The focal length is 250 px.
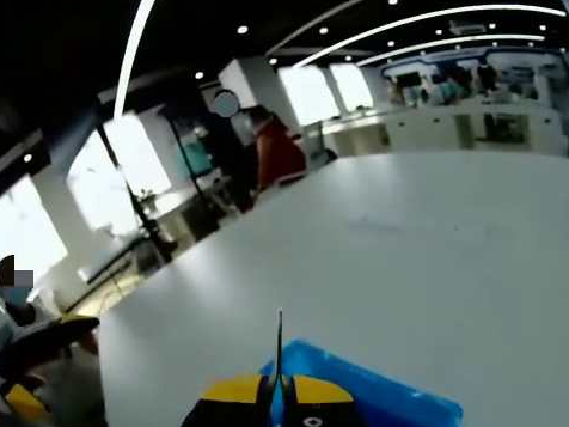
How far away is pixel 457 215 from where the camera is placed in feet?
1.31

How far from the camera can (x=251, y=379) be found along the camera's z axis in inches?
3.39

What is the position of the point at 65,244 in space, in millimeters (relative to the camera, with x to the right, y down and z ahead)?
(-3428, 333, 2860)

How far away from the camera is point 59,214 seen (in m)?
2.80

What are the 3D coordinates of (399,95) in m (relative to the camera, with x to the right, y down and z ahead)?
(2.315, -2.476, 4.386)

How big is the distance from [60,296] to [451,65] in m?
8.20

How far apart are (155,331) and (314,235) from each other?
1.248 feet

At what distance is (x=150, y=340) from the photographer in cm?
37.7

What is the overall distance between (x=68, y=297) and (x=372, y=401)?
15.198ft

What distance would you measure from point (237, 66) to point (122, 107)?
5.970 ft

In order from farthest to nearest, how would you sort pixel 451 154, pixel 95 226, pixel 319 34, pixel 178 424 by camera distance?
pixel 319 34 > pixel 95 226 > pixel 451 154 > pixel 178 424

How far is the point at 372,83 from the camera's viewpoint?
562.9cm

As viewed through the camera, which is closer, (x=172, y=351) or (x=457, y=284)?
(x=457, y=284)

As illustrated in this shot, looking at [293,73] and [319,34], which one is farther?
[293,73]

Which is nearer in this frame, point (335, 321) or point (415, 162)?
point (335, 321)

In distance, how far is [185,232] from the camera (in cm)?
287.4

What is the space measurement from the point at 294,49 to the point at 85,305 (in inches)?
215.89

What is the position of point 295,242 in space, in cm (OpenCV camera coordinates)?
(2.4, 6.1, 53.7)

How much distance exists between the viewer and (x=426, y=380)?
0.17m

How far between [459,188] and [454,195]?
0.138 ft

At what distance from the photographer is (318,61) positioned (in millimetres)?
5023

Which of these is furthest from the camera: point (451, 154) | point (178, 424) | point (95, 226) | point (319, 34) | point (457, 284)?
point (319, 34)

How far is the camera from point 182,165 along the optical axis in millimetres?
2010
